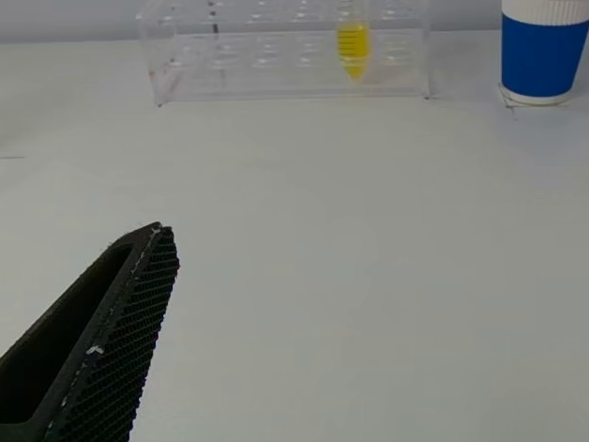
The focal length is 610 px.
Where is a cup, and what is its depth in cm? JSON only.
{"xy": [544, 18], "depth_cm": 45.2}
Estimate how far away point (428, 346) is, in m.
0.289
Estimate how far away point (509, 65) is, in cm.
49.3
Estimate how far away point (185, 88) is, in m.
0.532
